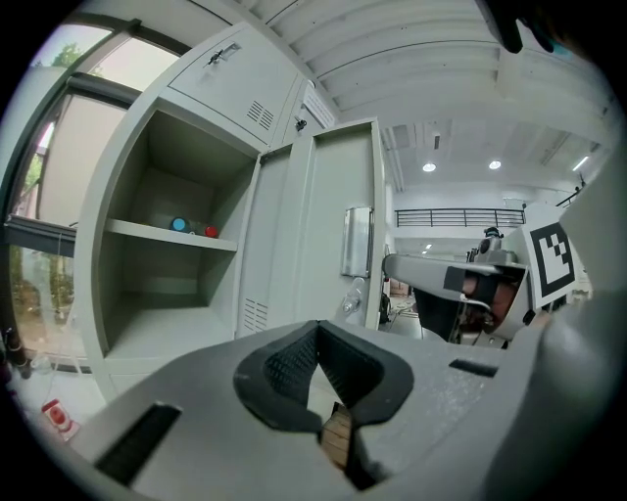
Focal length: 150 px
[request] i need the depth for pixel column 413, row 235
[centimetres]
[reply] 520.2 centimetres
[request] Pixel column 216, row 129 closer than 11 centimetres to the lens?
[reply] No
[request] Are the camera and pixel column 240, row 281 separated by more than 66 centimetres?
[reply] No
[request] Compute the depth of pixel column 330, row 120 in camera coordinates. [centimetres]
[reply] 53.2 centimetres
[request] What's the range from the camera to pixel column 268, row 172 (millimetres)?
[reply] 282 millimetres
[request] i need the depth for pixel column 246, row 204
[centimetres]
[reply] 27.6 centimetres
